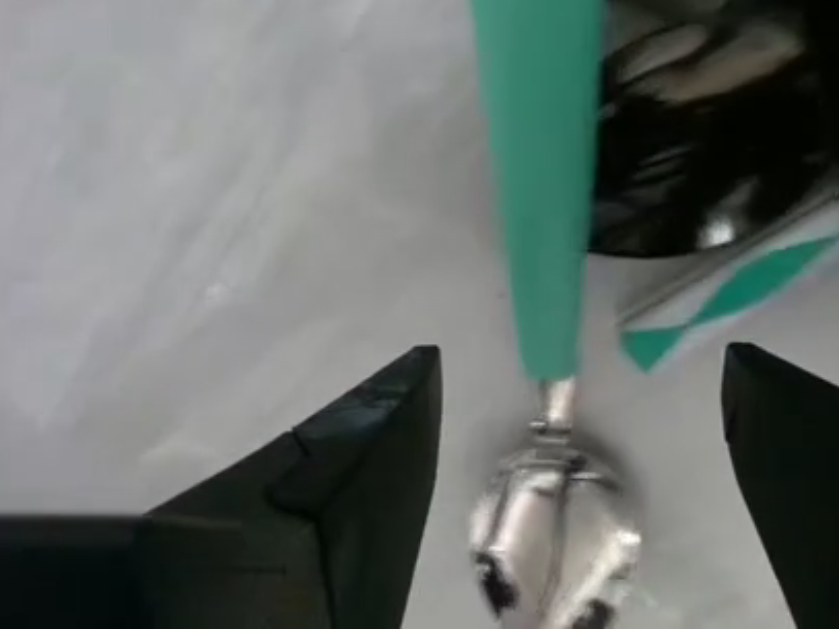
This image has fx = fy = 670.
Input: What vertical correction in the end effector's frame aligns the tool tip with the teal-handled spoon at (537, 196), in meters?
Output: up by 0.029m
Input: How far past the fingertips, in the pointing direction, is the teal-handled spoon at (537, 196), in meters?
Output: about 0.005m
